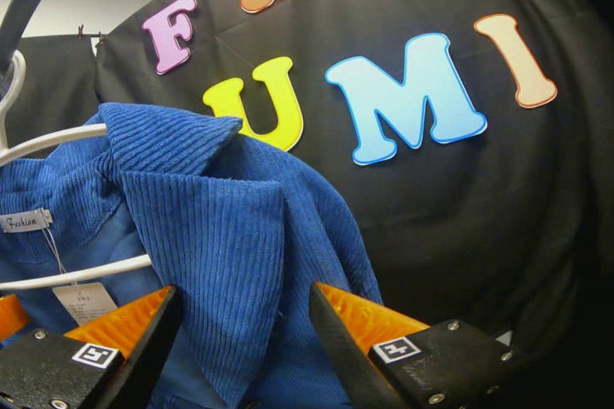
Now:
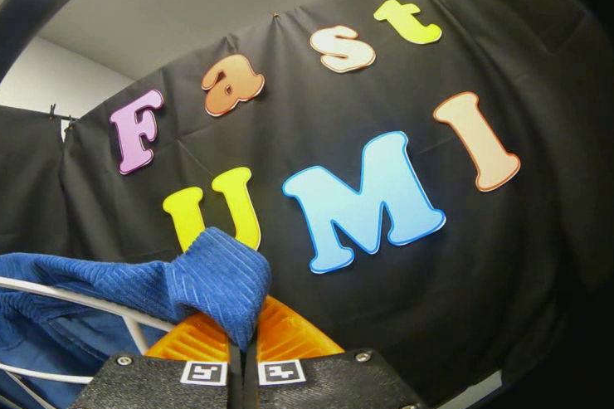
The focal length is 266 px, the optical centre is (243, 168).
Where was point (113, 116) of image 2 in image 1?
[145, 24]
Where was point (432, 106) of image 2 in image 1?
[472, 19]
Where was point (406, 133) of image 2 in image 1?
[447, 36]
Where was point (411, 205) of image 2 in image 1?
[454, 104]
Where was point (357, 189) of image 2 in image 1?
[400, 81]
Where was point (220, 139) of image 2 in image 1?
[258, 33]
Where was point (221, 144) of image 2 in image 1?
[260, 37]
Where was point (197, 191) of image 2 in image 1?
[238, 81]
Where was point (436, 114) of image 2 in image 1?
[477, 26]
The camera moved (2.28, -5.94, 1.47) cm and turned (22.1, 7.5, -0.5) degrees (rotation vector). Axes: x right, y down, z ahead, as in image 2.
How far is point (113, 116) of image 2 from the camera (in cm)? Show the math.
In image 1: (145, 24)
Lens distortion: too large to triangulate
Depth by eye ≈ 104.3 cm
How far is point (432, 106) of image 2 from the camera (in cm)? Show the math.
In image 1: (472, 19)
Lens distortion: too large to triangulate
Depth by eye ≈ 55.1 cm
